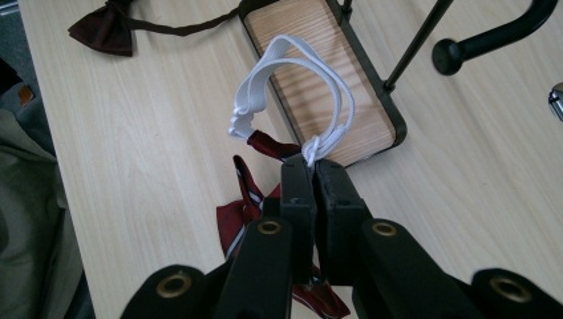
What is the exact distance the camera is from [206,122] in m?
0.298

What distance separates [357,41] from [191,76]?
17.6 centimetres

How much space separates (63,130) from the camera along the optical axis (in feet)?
0.975

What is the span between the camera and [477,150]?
0.293m

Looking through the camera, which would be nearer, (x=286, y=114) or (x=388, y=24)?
(x=286, y=114)

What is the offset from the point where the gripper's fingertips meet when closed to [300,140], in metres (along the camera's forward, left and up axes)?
(0.174, -0.011, 0.025)

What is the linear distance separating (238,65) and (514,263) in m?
0.336

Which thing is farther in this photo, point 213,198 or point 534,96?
point 534,96

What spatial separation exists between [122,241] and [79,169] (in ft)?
0.285

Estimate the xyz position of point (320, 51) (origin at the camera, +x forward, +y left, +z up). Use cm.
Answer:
(30.4, -4.2, 11.4)

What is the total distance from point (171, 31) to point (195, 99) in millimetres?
72

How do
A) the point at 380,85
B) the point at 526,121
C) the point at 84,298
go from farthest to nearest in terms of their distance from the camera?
the point at 84,298, the point at 526,121, the point at 380,85

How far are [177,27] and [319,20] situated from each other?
0.157 metres

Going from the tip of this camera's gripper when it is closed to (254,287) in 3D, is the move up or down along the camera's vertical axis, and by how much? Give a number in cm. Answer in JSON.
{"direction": "down", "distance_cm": 1.7}

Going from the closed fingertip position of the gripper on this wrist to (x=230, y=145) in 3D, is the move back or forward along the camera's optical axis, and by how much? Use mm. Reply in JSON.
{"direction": "forward", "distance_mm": 181}

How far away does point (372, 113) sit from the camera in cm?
28.9

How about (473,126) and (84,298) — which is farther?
(84,298)

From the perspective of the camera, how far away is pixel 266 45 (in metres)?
0.306

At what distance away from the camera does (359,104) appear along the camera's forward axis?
29.2 cm

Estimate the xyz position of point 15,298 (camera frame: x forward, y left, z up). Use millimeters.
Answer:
(309, 285, -149)

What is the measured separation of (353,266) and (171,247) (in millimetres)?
238

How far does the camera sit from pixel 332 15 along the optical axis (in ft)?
1.022

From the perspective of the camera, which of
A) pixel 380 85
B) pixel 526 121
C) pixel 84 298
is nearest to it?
pixel 380 85

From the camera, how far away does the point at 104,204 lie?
28.1 centimetres

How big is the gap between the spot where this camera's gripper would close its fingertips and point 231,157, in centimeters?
18.9

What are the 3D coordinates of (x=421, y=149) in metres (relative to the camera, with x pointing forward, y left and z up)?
(0.293, -0.143, 0.010)

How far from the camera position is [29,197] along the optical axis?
0.332 m
